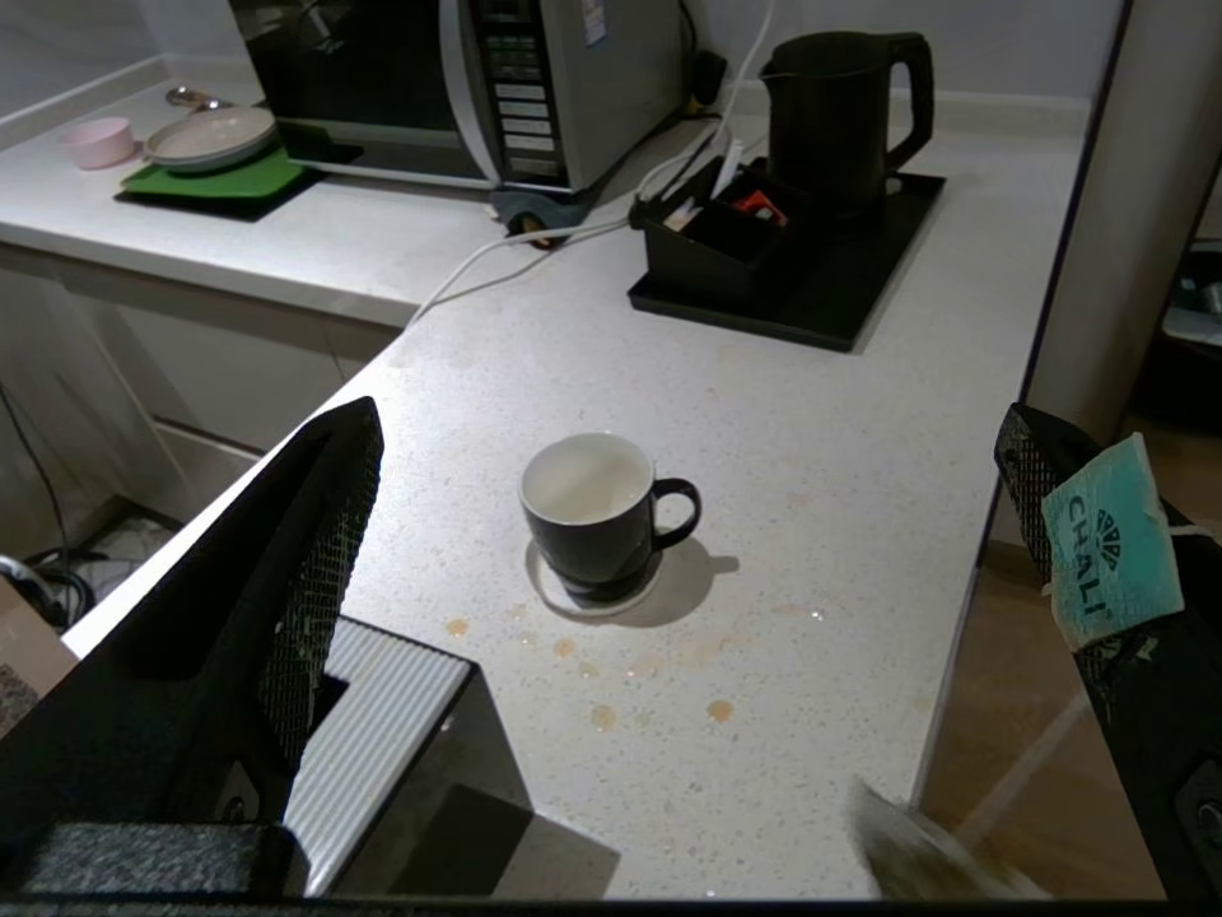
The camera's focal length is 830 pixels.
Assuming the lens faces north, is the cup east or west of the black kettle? West
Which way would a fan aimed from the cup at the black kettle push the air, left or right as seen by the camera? Right
